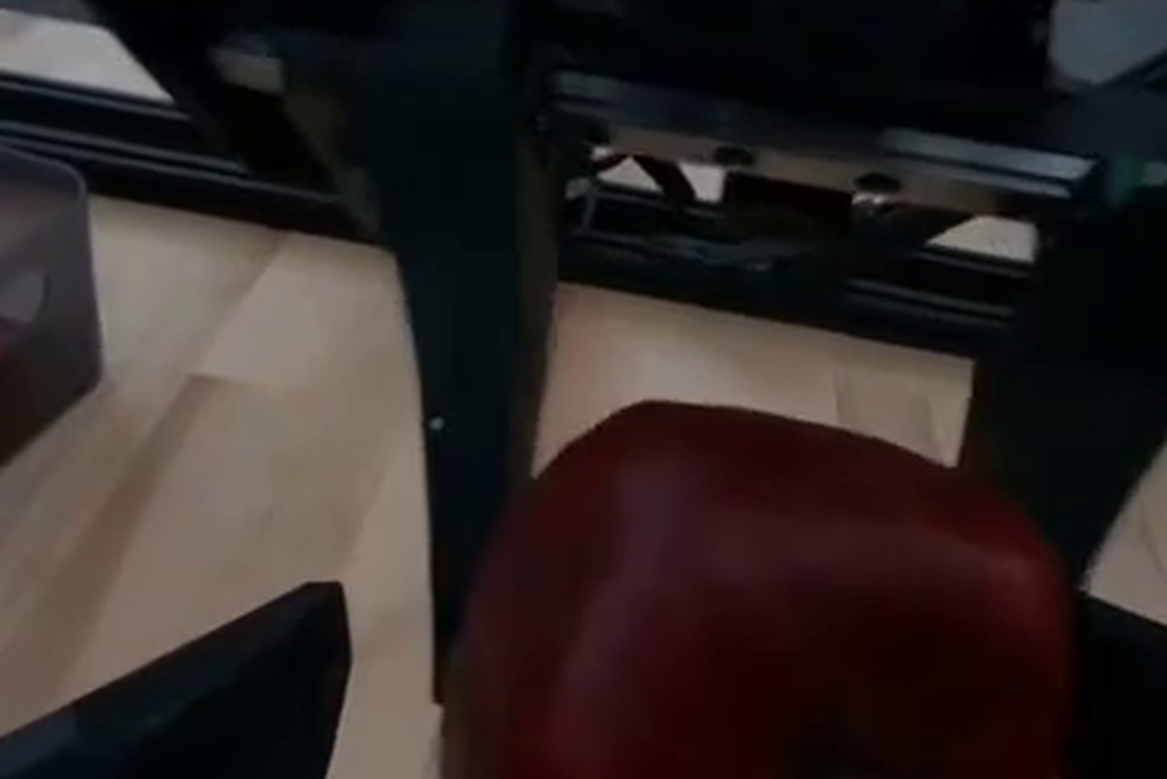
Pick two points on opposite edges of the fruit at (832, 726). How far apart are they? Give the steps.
True span ~ 5.8 cm
Opposite edges: (448, 674), (1058, 757)
Span in the image = sqrt((1058 - 448)**2 + (757 - 674)**2) = 616 px
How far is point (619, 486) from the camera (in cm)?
9.2
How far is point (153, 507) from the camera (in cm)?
35.7
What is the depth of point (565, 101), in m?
0.13
